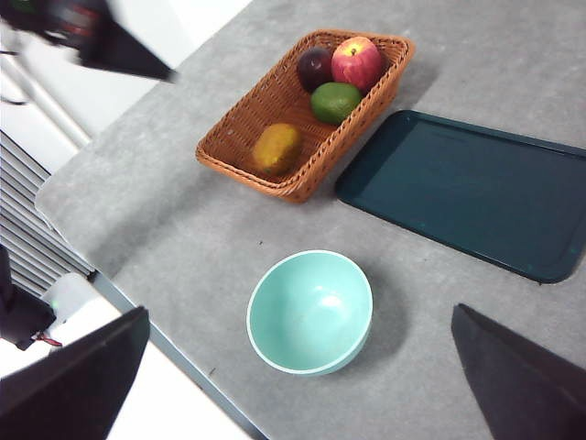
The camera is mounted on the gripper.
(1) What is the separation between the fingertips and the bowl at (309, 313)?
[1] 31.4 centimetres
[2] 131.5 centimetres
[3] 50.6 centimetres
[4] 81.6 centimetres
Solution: [1]
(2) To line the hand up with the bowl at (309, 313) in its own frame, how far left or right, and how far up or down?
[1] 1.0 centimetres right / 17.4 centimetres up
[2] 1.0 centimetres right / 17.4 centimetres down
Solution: [2]
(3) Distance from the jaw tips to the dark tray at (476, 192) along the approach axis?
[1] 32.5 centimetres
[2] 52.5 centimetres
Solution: [1]
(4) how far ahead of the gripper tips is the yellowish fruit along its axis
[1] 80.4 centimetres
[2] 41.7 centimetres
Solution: [2]
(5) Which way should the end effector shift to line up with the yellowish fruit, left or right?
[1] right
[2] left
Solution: [2]
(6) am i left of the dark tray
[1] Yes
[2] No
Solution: [1]
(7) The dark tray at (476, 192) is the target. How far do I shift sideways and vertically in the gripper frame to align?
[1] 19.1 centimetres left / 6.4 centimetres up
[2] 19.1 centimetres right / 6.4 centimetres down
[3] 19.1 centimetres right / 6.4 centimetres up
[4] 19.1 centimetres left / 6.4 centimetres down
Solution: [2]
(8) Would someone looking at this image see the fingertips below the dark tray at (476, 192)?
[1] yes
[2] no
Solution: [1]
